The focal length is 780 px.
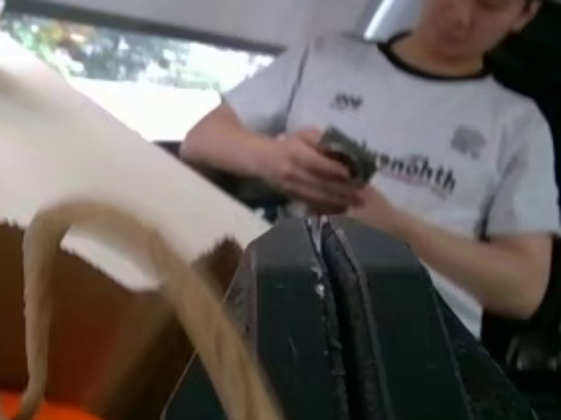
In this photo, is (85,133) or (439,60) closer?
(85,133)

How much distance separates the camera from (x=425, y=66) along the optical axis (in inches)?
46.19

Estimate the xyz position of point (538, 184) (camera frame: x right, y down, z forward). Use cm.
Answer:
(36.3, -3.7, 112.8)

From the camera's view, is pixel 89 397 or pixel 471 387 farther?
pixel 89 397

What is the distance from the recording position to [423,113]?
1139mm

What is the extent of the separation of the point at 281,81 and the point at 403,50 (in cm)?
19.0

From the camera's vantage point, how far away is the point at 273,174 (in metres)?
0.98

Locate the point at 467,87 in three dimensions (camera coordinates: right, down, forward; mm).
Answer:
(272, -180, 1161)

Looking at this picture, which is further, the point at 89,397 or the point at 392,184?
the point at 392,184

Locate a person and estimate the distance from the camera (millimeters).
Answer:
[415,156], 1118 millimeters

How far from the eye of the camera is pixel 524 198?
111.7cm

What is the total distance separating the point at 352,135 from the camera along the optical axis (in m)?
1.14

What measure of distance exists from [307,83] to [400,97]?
0.14m

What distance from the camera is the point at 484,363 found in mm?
70

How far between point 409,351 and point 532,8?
114.1 cm

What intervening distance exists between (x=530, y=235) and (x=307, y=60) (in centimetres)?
41.6

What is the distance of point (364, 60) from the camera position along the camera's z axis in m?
1.19

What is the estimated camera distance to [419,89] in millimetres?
1155
